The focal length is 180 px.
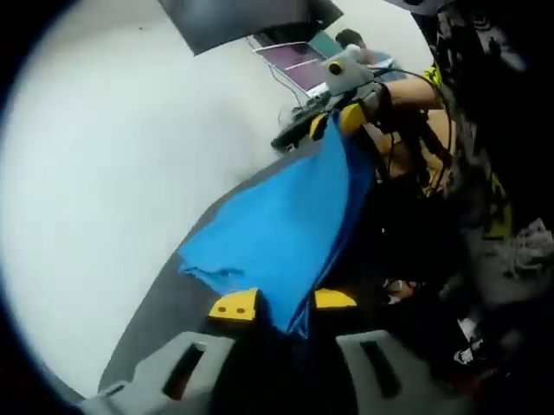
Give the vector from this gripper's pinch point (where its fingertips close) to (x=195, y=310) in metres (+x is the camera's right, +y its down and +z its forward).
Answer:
(-0.122, 0.099, 0.090)

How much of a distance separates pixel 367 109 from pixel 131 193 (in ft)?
2.56

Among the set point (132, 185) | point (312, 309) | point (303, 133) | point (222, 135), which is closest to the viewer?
point (312, 309)

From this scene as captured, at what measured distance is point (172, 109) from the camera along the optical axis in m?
0.74

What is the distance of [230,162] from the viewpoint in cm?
97.8

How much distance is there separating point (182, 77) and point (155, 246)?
3.304 ft

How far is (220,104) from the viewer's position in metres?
1.01

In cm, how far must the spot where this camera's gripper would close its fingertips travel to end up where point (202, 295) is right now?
18.1

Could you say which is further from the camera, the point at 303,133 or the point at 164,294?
the point at 303,133

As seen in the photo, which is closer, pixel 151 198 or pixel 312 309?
pixel 312 309

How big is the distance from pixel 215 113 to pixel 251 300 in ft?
3.76

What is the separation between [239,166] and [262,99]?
797 millimetres

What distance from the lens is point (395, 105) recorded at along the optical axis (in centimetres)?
26.5

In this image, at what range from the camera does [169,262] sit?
0.55 metres

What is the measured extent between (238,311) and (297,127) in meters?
1.26

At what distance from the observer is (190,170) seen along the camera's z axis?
77.4cm

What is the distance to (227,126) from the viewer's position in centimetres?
101.7

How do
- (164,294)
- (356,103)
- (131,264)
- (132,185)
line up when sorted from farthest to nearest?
(132,185), (131,264), (164,294), (356,103)

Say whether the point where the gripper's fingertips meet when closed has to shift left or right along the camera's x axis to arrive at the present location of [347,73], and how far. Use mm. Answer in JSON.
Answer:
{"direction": "right", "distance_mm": 108}

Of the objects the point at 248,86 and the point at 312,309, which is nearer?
the point at 312,309

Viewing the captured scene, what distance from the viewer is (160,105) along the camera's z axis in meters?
0.69

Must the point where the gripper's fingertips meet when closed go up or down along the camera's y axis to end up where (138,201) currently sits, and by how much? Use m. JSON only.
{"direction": "up", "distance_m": 0.077}

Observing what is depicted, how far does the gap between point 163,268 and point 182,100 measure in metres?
0.87

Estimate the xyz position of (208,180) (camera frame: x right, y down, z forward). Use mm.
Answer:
(-355, -134, 842)

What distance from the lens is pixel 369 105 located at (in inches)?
7.70

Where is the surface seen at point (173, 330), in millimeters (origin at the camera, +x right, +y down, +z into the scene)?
(-163, 187, 195)

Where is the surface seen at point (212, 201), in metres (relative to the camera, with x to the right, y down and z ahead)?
(-0.326, -0.028, 0.834)
